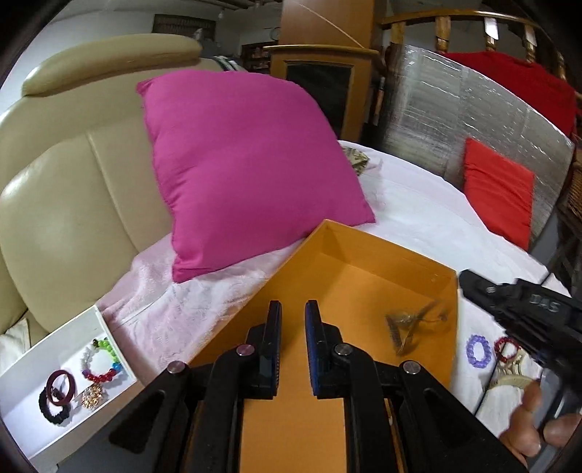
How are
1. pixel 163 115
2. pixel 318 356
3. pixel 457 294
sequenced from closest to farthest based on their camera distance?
pixel 318 356, pixel 457 294, pixel 163 115

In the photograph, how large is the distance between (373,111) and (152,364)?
112.1 centimetres

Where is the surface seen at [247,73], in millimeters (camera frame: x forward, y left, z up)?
(311, 79, 325)

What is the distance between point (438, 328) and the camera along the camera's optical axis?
0.214 m

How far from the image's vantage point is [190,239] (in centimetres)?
26.0

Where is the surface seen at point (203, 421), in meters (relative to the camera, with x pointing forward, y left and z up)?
(0.042, 0.022, -0.044)

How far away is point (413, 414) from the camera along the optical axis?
4.3 cm

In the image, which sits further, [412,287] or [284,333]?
[412,287]

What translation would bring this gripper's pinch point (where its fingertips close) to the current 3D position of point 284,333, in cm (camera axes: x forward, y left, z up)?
(10.0, 0.6, -5.6)

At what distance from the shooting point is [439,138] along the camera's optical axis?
0.735 m

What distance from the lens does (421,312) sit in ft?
0.842

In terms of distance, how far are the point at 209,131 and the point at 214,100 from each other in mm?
63

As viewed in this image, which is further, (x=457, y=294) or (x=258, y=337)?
(x=457, y=294)

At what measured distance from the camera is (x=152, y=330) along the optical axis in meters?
0.220

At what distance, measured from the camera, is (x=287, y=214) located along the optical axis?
30.3 cm

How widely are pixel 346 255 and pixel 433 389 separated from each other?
0.901 feet

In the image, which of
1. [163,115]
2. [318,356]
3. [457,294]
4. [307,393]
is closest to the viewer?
[318,356]

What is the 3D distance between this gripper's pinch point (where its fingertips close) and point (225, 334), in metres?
0.081

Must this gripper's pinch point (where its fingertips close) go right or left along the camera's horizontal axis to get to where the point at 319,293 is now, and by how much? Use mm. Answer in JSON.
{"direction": "right", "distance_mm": 37}

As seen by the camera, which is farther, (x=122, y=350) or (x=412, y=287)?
(x=412, y=287)

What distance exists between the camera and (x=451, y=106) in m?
0.612

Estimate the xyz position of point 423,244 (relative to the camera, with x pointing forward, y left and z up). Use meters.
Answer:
(0.390, -0.266, 0.011)

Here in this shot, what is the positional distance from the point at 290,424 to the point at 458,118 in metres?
1.120

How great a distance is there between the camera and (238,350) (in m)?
0.075

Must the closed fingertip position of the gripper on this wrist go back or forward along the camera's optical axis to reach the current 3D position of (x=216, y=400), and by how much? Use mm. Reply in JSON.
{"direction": "back", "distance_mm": 80}

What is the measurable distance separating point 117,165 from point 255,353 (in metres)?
0.349

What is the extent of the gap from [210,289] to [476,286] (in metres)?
0.293
